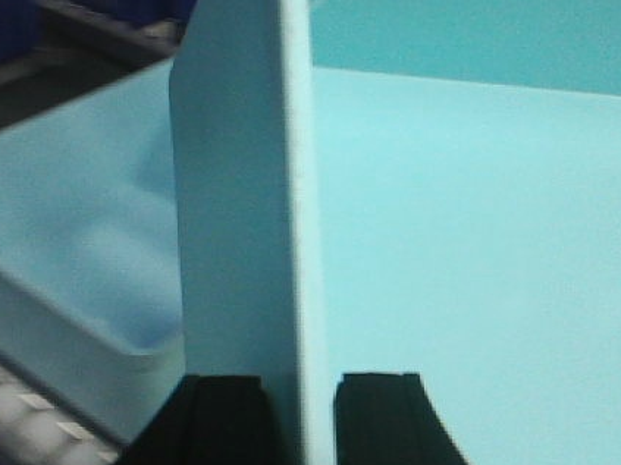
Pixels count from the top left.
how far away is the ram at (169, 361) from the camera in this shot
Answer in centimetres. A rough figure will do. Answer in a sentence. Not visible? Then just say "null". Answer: null
